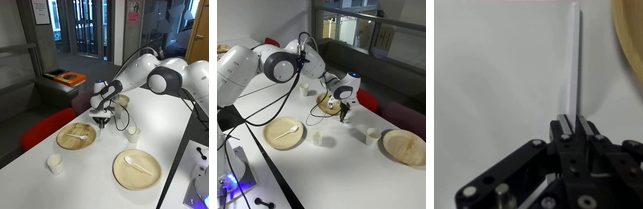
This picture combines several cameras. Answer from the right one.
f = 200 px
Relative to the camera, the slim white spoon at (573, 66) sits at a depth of 15.8 cm.
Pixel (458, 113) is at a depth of 17.2 cm.
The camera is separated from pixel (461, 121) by 17.4 cm.
